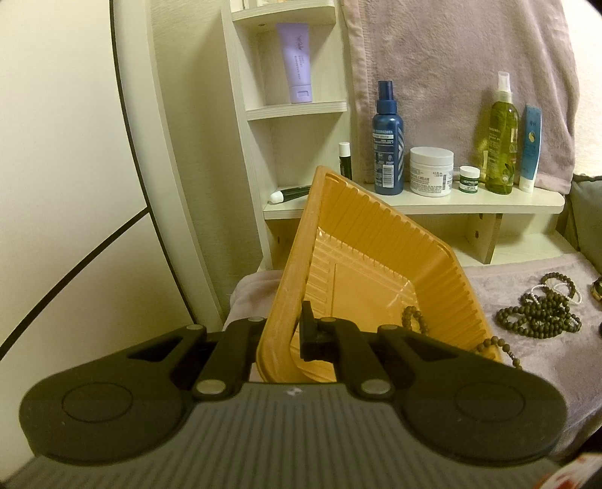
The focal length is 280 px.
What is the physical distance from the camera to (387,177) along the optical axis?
0.35 m

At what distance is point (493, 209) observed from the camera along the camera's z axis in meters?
0.31

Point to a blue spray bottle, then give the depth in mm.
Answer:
(388,140), 323 mm

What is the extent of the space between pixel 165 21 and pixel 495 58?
1.668ft

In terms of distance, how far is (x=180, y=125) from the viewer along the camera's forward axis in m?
0.41

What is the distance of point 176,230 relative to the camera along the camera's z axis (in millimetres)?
463

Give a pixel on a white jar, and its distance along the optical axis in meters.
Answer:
(431, 170), 0.323 meters

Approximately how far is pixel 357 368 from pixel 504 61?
0.46 meters

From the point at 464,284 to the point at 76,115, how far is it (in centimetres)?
52.8

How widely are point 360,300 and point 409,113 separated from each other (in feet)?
0.85

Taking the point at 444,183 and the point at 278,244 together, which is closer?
the point at 444,183

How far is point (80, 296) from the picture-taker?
0.962 feet

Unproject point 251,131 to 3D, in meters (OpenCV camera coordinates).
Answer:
(-0.051, -0.128, 0.320)

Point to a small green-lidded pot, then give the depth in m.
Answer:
(469, 178), 0.332 m

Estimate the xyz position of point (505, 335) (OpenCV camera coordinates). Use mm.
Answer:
(234, 107, 233)

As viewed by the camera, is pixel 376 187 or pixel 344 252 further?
pixel 376 187

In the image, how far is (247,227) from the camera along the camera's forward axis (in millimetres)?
491

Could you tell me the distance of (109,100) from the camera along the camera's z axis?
0.32 metres

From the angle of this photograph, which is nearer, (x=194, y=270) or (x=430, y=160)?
(x=430, y=160)

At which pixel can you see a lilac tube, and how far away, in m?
(299, 61), 0.293 m

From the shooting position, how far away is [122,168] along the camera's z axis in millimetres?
369
